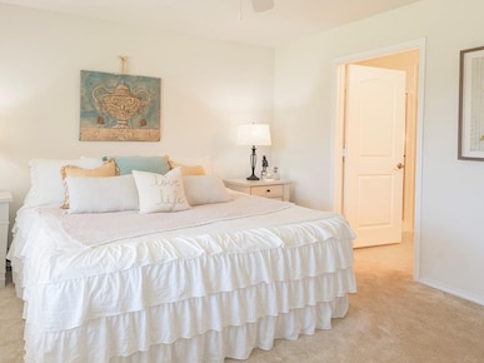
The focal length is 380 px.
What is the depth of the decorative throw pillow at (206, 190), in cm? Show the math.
Opposite edges: (184, 190), (226, 190)
Actual size ≈ 34.1 cm
Size in the image = 226 − 184 = 42 px
Distance from the camera = focal length × actual size / size in the image = 380 × 34.1 / 42 = 308.5 cm
